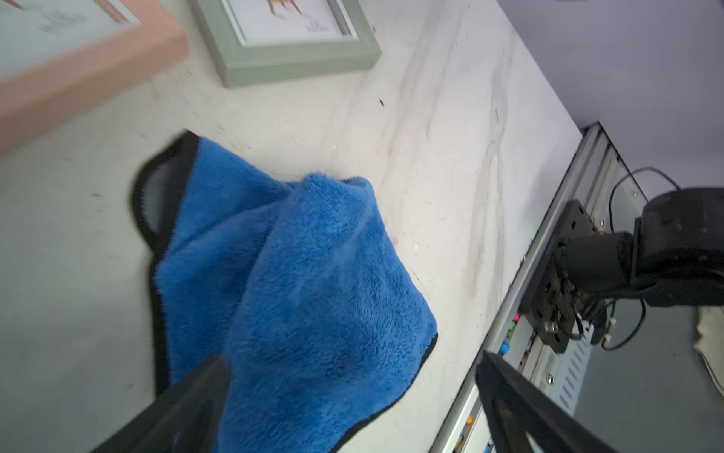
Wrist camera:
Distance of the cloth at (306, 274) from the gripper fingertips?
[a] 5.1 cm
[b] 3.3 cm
a
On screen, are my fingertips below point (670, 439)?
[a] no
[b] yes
a
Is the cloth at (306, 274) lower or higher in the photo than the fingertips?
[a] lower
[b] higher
b
